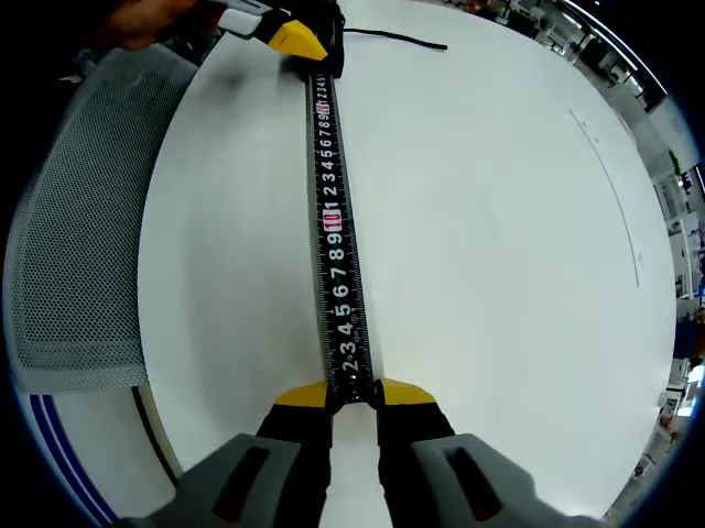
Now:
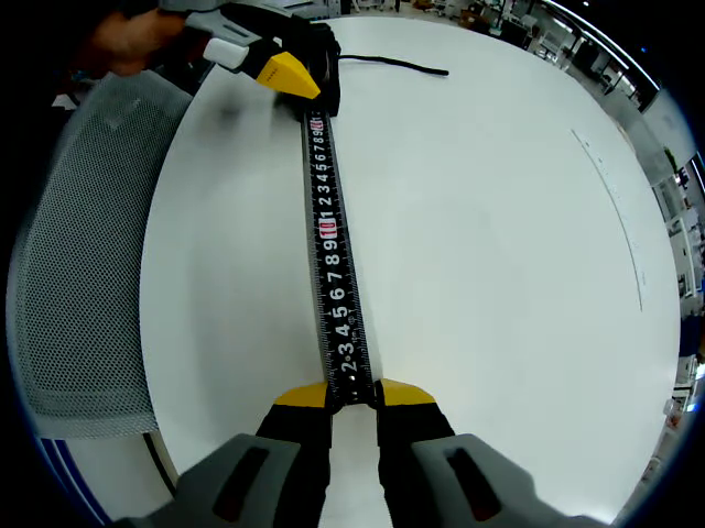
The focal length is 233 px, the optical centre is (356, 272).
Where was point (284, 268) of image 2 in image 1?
[284, 211]
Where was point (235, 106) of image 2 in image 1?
[240, 73]
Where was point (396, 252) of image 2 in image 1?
[394, 198]
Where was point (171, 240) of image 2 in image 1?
[172, 193]
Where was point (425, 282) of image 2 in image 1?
[423, 227]
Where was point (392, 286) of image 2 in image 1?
[390, 229]
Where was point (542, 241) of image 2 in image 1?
[537, 204]
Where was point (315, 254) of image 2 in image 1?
[316, 193]
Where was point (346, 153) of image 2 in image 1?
[348, 112]
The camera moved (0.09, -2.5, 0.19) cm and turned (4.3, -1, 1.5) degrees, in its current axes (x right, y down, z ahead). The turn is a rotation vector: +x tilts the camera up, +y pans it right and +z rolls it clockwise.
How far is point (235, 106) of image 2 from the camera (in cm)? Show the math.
Match in image 1: (240, 73)
Lens distortion: too large to triangulate
Depth by eye ≈ 18.8 cm
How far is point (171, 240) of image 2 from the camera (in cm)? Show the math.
Match in image 1: (172, 193)
Lens distortion: too large to triangulate
Depth by eye ≈ 14.9 cm
